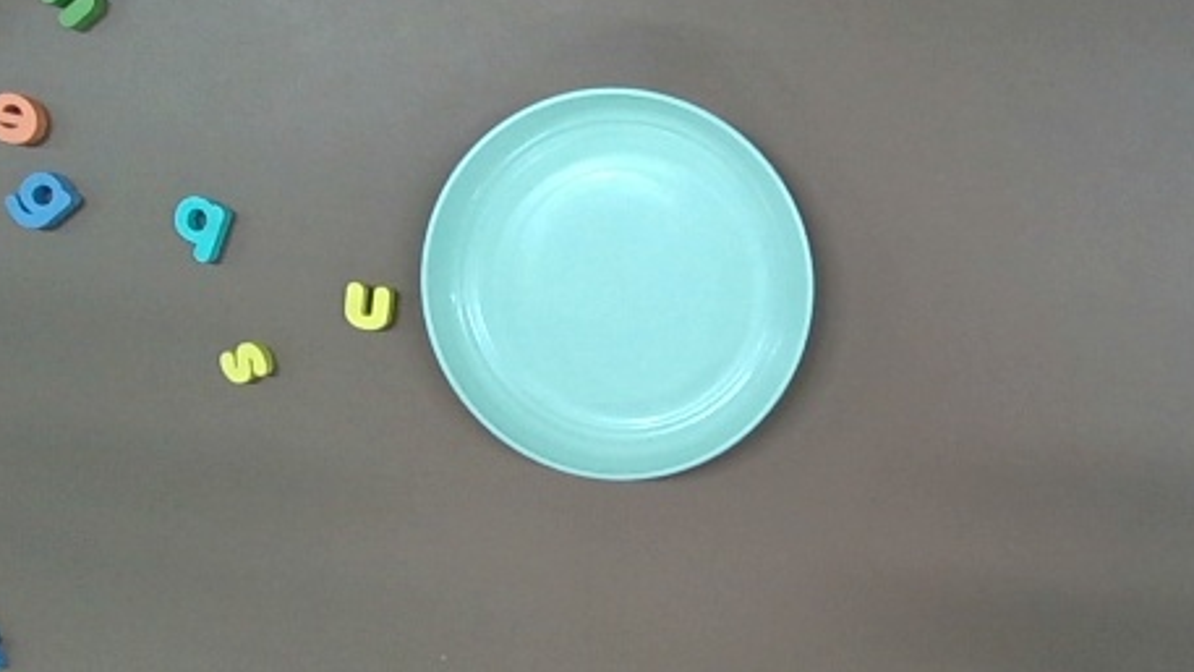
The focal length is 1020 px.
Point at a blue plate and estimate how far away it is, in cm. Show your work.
Pixel: (617, 252)
Opposite edges: (421, 283), (811, 283)
Span in pixels = 811 - 421 = 390 px
True span ≈ 19.8 cm
Distance = focal length × true span / span in pixels = 1020 × 19.8 / 390 = 51.8 cm
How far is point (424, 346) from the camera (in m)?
0.546
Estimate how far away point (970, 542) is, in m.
0.555
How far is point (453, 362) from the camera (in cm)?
52.4
